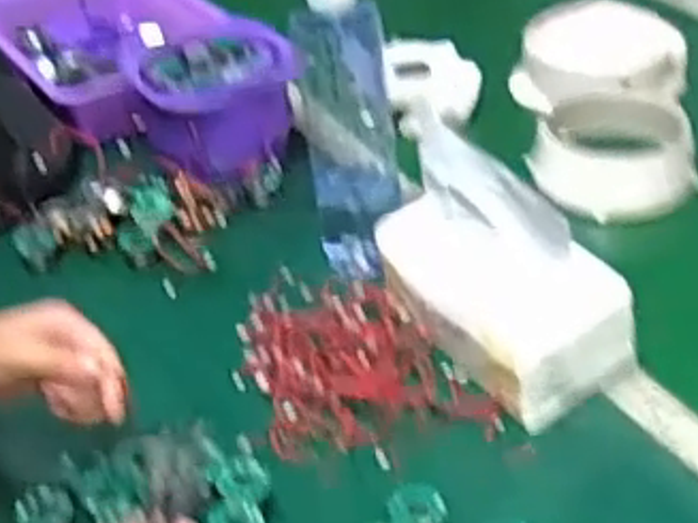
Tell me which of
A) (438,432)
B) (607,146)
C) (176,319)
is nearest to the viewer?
(438,432)

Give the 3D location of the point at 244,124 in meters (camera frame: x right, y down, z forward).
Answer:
(-0.087, -0.114, 0.990)

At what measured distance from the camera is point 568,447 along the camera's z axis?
0.76m

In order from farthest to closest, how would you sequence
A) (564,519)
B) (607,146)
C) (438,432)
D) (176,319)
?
(607,146) → (176,319) → (438,432) → (564,519)

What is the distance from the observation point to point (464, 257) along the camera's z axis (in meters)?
0.78

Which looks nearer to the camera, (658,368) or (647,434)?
(647,434)

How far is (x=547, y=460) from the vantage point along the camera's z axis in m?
0.74

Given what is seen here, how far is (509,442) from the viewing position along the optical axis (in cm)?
76.5

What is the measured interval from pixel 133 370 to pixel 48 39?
1.830 feet

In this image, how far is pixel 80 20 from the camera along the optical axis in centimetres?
127.0

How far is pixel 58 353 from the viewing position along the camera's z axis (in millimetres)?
680

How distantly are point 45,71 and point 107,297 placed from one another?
14.01 inches

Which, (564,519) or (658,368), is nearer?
(564,519)

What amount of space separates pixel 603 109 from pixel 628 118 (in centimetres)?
2.2

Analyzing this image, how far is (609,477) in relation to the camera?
28.51 inches

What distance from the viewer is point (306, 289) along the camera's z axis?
2.911 feet

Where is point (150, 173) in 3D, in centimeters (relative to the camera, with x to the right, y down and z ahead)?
(-16.7, -7.4, 99.1)

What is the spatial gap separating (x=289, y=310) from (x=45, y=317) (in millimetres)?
223

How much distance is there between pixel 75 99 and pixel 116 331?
1.050 ft

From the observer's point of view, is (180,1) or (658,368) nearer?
(658,368)

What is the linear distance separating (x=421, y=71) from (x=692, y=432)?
1.581 feet

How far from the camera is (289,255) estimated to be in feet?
3.01

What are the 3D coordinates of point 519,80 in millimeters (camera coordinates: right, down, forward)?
(162, -173, 1145)
